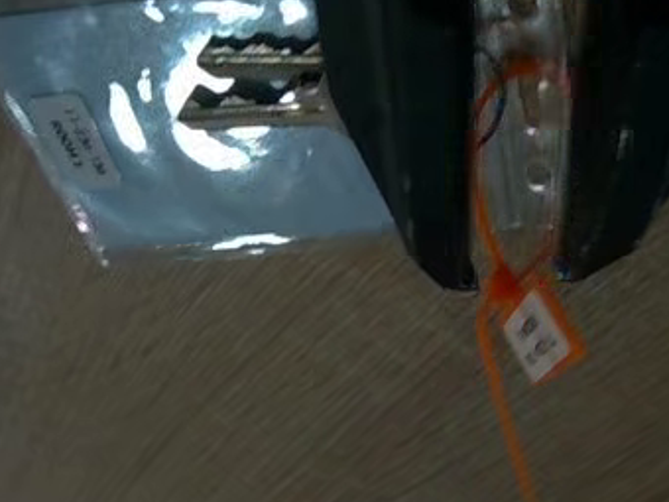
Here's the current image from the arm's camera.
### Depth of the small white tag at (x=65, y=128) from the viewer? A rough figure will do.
16 centimeters.

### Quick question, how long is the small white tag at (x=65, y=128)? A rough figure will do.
2 centimeters.

